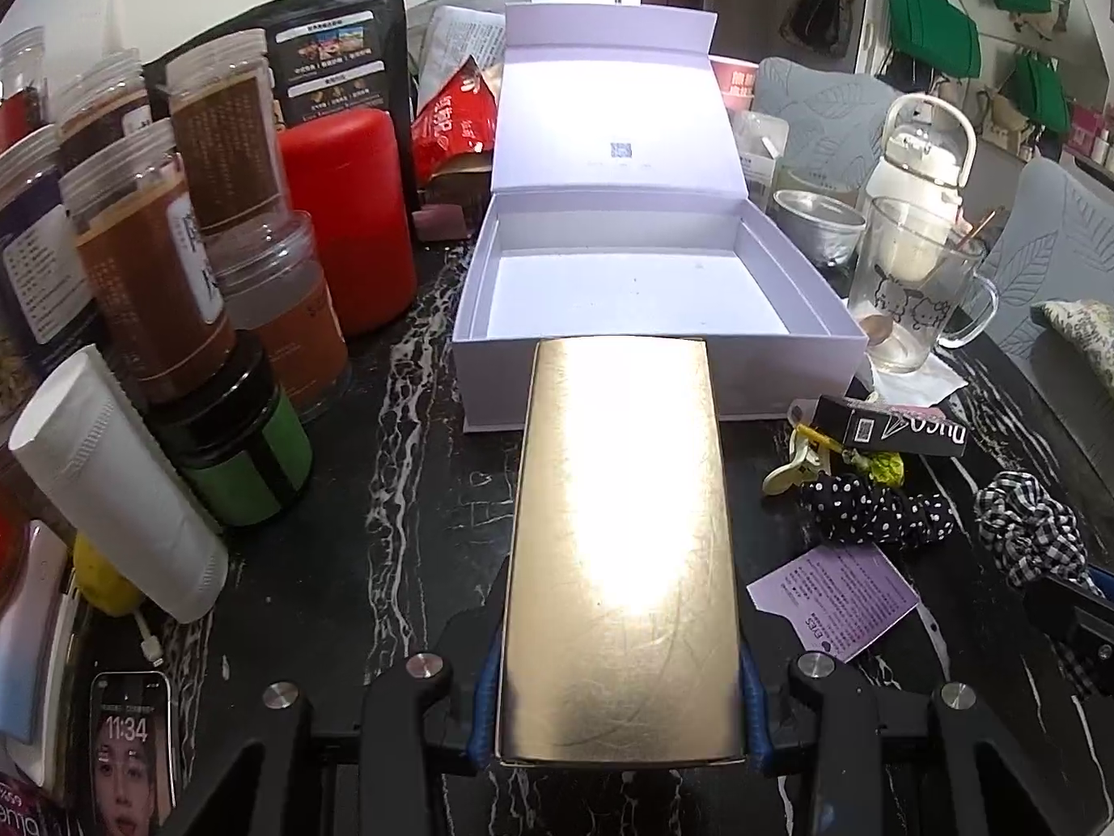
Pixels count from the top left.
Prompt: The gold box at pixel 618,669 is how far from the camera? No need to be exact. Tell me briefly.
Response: Somewhere near 82 mm.

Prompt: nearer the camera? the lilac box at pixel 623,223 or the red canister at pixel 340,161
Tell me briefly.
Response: Should be the red canister.

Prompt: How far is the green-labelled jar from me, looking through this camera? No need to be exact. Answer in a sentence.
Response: It's about 173 mm away.

